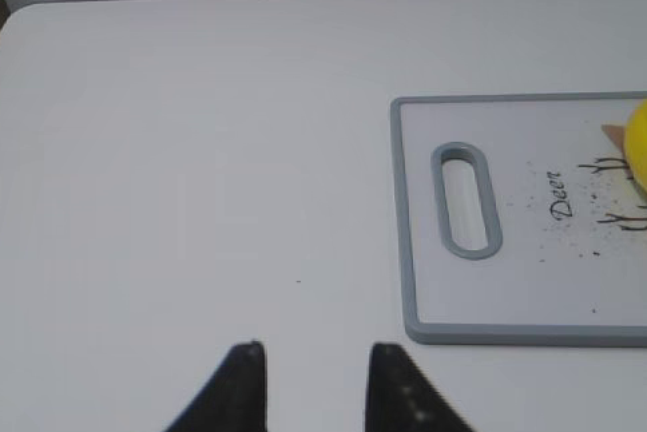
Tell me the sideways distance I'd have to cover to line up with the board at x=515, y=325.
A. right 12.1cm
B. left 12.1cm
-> A.
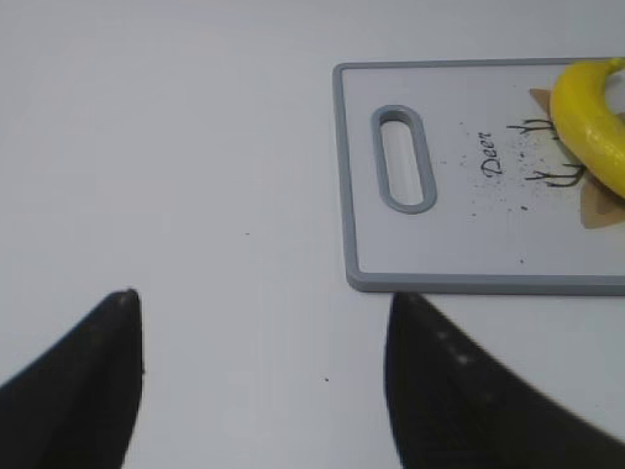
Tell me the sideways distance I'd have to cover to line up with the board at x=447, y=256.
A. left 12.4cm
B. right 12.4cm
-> B.
